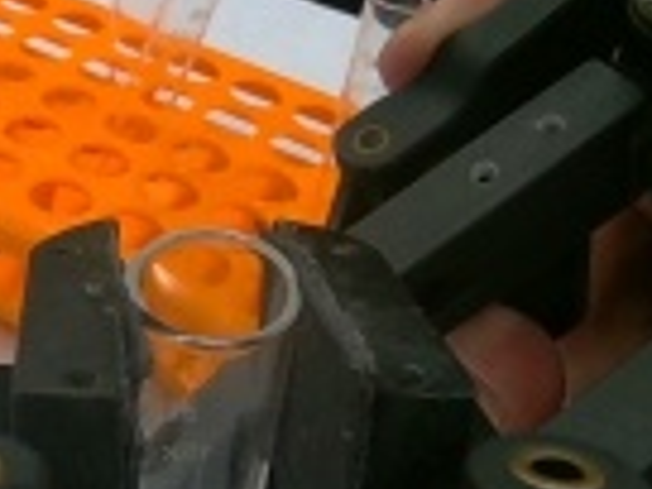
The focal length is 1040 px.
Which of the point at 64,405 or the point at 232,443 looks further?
the point at 232,443

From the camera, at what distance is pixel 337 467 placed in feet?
0.277

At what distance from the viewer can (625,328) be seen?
0.174 metres

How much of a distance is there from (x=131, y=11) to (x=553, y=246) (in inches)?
8.78

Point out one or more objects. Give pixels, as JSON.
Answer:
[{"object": "clear glass test tube", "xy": [203, 419]}]

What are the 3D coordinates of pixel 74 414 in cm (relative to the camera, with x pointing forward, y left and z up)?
(7.6, 1.9, -1.3)

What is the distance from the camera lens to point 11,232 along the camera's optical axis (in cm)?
26.8

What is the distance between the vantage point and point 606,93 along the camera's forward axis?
143 millimetres

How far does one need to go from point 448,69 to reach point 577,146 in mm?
21

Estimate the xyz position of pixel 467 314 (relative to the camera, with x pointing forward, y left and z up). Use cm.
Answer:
(15.3, -1.9, -1.0)

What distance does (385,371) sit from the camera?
83 millimetres

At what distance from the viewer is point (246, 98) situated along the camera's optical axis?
35.2cm

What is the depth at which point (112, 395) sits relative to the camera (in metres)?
0.077

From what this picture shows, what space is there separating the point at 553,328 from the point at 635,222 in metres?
0.020

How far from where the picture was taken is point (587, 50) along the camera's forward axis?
155 mm

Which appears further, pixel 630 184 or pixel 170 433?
pixel 630 184

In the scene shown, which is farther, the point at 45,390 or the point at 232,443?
the point at 232,443
